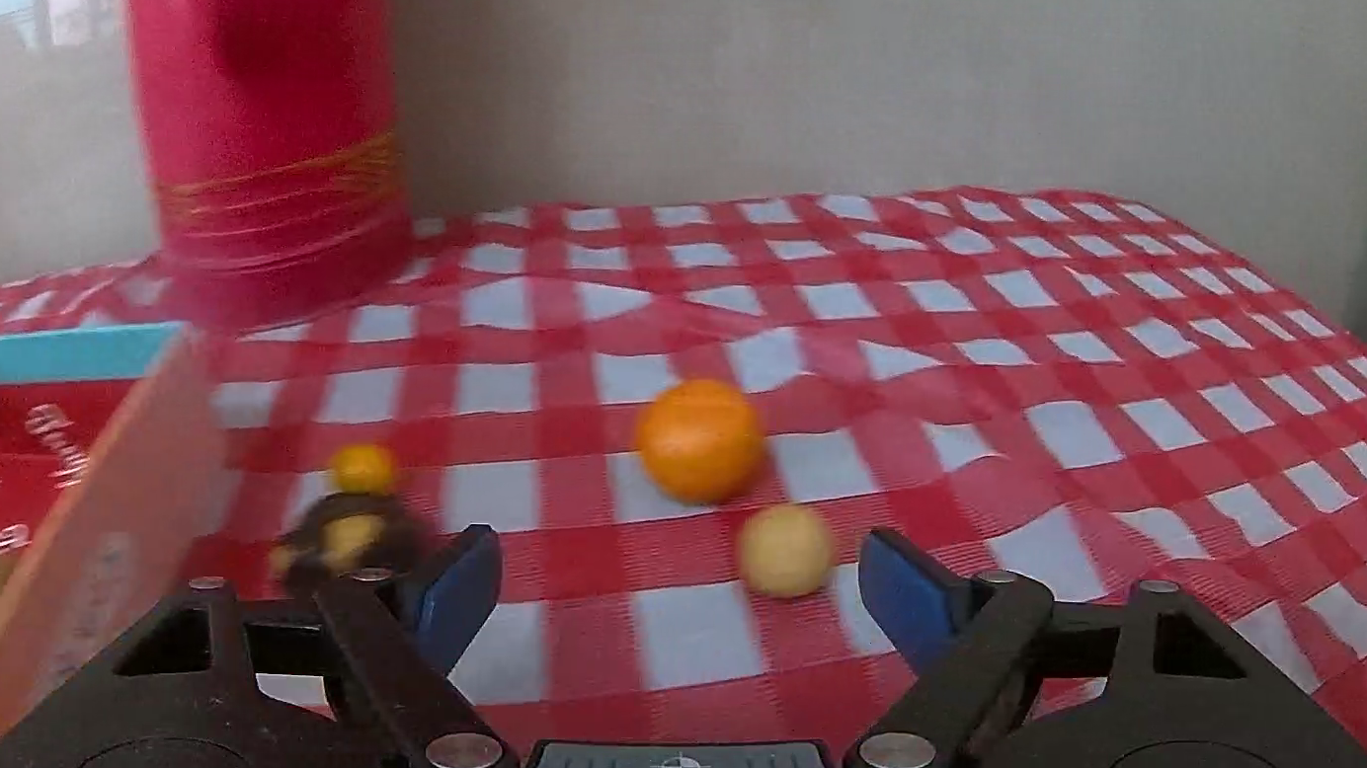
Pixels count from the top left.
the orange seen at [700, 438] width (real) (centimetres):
3.7
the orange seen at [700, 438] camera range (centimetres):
21.9
